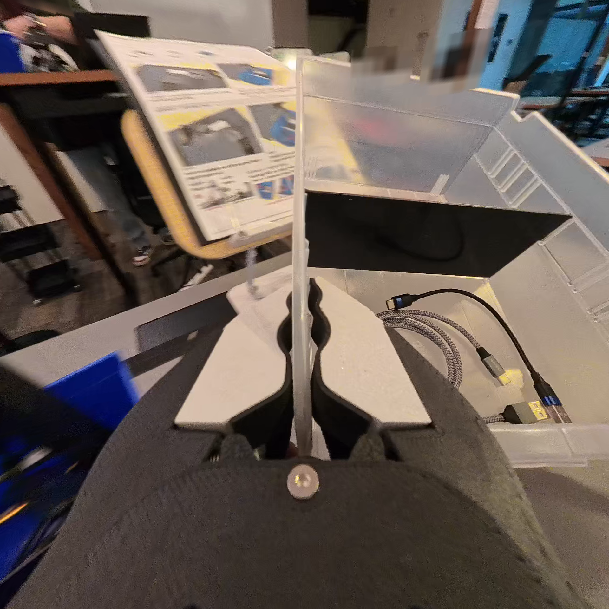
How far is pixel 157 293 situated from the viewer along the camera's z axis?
1.864m

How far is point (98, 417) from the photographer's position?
31.6 centimetres

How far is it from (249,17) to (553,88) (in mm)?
5139

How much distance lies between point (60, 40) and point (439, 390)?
1.849 meters

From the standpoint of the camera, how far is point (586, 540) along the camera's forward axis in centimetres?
23.7

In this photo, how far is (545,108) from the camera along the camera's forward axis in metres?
3.040

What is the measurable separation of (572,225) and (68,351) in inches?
26.23

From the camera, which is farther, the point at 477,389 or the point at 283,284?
the point at 283,284

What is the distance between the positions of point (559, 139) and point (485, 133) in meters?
0.079

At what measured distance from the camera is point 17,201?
1.541 metres

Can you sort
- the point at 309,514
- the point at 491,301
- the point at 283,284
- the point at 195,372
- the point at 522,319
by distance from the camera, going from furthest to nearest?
the point at 283,284
the point at 491,301
the point at 522,319
the point at 195,372
the point at 309,514

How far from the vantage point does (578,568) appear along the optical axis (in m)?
0.224

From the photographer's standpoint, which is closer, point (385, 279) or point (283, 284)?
point (385, 279)

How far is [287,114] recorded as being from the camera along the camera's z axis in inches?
16.77

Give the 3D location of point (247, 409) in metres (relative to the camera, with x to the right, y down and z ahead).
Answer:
(-0.015, 0.027, 0.066)

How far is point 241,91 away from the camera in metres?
0.406

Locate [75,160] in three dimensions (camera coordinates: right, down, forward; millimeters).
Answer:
(-1519, -951, 1694)

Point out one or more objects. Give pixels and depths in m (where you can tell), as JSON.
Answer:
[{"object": "black cable", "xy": [500, 316]}, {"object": "blue bin", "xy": [89, 392], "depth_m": 0.299}, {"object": "black divider", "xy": [428, 237], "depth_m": 0.197}, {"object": "grey braided cable", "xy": [438, 343]}, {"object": "clear bin", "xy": [389, 138]}]
